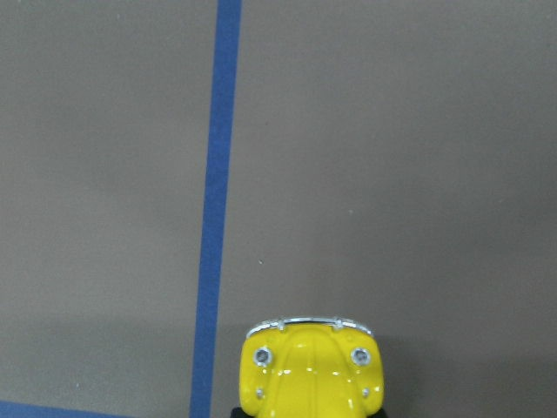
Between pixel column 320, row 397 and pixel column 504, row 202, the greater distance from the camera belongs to pixel column 504, row 202.
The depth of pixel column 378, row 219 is 18 centimeters.
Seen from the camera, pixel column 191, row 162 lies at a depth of 18 centimeters.
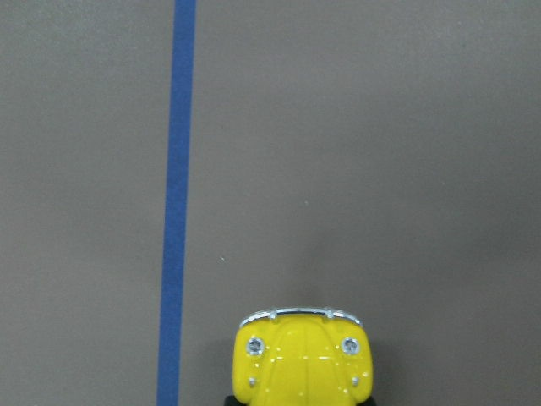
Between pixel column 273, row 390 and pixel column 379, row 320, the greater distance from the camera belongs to pixel column 379, row 320.
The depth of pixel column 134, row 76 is 19 centimeters.
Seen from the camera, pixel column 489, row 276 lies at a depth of 18 centimeters.
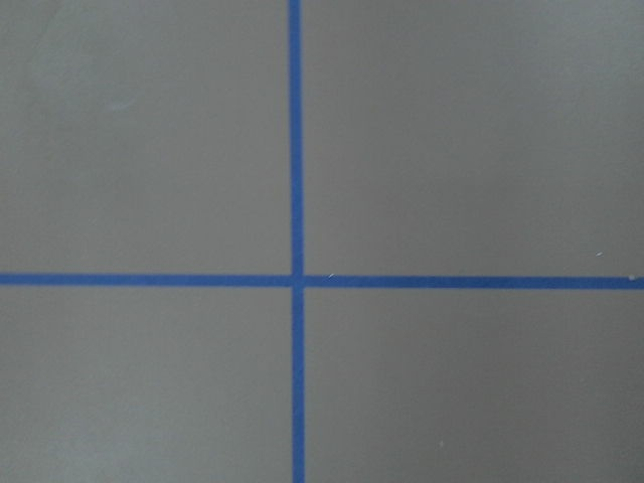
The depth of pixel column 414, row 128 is 37 centimeters.
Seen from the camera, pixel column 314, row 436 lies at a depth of 38 centimeters.
